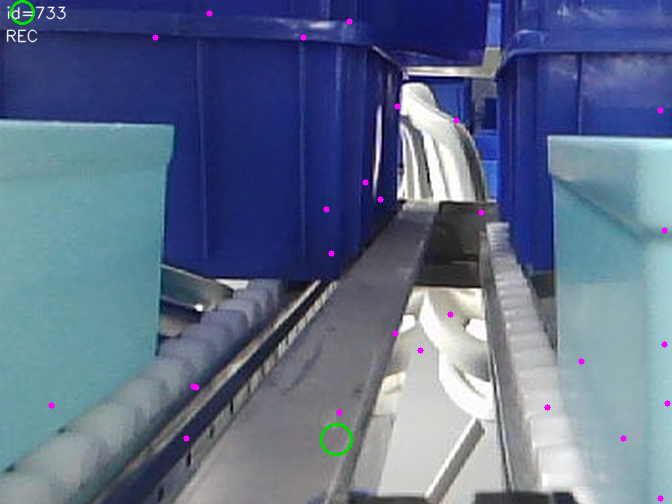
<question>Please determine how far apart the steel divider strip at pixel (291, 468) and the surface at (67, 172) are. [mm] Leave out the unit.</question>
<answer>152</answer>
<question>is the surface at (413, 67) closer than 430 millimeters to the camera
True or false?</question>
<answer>false</answer>
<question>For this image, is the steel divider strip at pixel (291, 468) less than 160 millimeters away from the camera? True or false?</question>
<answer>false</answer>
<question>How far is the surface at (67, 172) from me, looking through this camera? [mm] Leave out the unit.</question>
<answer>376</answer>
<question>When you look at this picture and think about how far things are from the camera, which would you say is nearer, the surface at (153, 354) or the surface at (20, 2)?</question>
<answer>surface at (153, 354)</answer>
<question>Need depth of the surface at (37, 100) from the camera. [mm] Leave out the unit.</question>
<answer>640</answer>
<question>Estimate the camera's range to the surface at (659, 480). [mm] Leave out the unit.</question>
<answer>211</answer>
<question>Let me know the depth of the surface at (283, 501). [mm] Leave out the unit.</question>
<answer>275</answer>
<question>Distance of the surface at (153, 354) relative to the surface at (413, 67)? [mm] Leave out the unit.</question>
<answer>509</answer>
